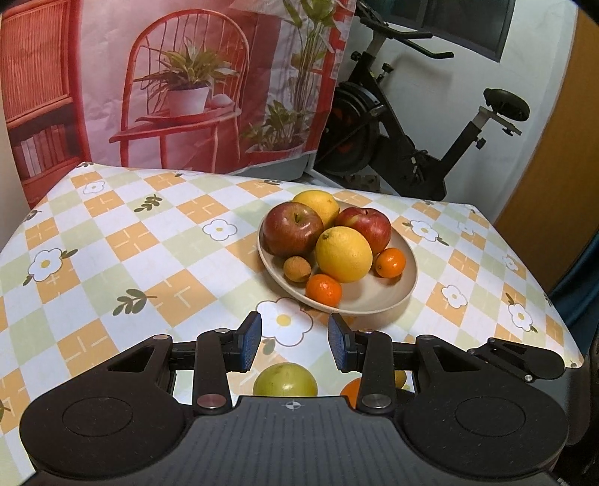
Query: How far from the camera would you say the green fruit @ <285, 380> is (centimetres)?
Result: 18.0 cm
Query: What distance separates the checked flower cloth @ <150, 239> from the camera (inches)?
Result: 12.1 in
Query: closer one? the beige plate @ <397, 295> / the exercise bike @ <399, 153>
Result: the beige plate
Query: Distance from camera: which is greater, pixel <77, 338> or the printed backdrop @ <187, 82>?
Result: the printed backdrop @ <187, 82>
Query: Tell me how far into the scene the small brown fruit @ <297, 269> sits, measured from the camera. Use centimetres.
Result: 28.3 cm
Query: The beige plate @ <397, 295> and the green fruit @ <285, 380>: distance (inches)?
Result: 6.8 in
